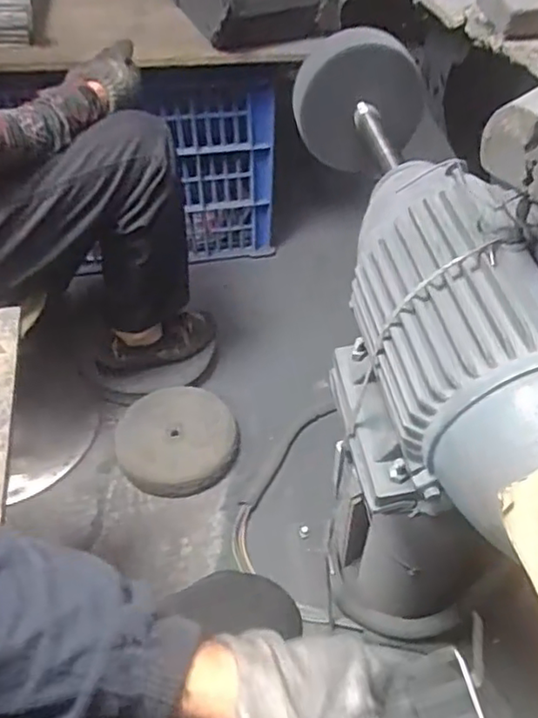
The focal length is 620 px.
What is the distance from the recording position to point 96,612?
0.384m

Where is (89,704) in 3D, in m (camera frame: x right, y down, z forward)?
(-0.106, 0.206, 0.369)

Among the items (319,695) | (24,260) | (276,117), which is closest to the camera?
(319,695)

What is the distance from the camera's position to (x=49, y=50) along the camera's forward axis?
1.208m

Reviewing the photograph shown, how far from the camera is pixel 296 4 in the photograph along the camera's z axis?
1253mm

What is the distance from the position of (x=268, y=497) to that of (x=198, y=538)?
0.470 ft

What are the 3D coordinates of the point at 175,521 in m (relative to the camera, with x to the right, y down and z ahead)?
(-0.165, 0.293, 1.115)

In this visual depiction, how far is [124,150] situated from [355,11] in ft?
1.457

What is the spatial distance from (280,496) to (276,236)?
75.4 centimetres

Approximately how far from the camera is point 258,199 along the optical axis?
1.517m

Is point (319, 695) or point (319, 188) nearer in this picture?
point (319, 695)

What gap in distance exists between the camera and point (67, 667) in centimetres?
37.4

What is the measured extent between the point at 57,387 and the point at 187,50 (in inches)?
27.68

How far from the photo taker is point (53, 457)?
1188 millimetres

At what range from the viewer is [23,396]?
128.2 cm

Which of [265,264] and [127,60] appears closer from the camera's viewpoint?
[127,60]

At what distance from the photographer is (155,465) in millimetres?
1160

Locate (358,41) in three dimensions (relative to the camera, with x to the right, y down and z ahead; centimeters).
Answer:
(11.7, -40.5, 81.6)

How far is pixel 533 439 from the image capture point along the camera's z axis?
405 mm

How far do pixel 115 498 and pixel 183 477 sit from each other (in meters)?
0.130

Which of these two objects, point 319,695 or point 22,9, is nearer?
point 319,695

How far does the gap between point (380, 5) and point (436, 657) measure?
0.917 metres

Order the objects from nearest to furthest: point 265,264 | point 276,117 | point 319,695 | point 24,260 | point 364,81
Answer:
point 319,695 → point 364,81 → point 24,260 → point 276,117 → point 265,264
